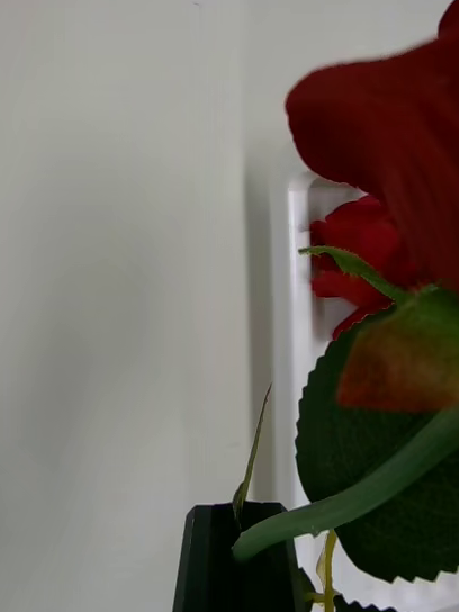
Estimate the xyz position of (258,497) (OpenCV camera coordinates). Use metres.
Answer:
(0.019, 0.128, 0.296)

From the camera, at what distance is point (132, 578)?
0.280 m

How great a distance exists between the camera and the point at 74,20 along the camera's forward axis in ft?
0.758

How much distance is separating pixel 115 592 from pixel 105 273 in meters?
0.200

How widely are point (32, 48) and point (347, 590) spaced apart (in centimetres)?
39.9

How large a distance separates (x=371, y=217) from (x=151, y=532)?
9.07 inches

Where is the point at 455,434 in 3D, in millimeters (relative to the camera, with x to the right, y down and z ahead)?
(40, 23, 78)

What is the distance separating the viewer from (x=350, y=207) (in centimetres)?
22.6

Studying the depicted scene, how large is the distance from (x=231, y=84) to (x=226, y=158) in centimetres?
4.3

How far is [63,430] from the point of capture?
0.257m

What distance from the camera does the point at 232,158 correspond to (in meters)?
0.264

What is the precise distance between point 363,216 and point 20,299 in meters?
0.188

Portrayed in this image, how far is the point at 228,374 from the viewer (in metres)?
0.281

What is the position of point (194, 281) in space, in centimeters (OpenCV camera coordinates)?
(-2.1, -1.5, 26.7)

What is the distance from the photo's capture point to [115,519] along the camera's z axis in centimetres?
27.3

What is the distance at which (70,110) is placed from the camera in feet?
0.776

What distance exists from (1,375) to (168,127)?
0.168 metres

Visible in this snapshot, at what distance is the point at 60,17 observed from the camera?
0.229m
